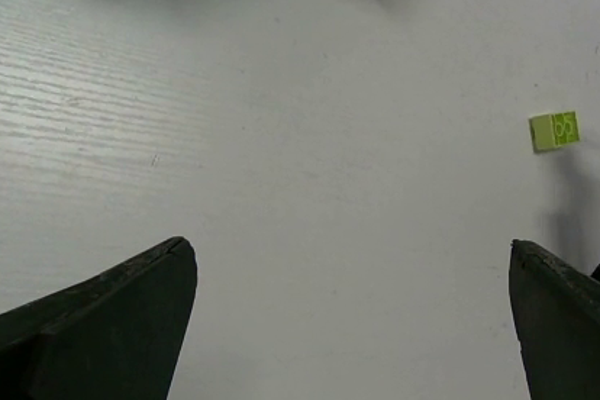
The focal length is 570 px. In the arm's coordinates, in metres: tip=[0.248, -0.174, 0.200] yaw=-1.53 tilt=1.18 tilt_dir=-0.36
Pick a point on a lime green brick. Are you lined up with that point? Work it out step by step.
Lime green brick: at (557, 131)
Spot straight below the gripper: (105, 258)
Error right in the picture ≈ 0.385 m
Error up in the picture ≈ 0.122 m
Picture right, in the arm's axes = (cos(yaw), sin(yaw)) = (cos(-1.53), sin(-1.53)) = (0.041, -0.999)
Picture up, in the arm's axes = (-sin(yaw), cos(yaw)) = (0.999, 0.041)
Move = error right × picture right + error up × picture up = 0.385 × (0.041, -0.999) + 0.122 × (0.999, 0.041) = (0.138, -0.380) m
Target = tip + move = (0.248, -0.174) + (0.138, -0.380) = (0.386, -0.554) m
Length of the move = √(0.138² + (-0.380)²) = 0.404 m
Lined up (within 0.02 m)? 0.404 ≥ 0.02, so no
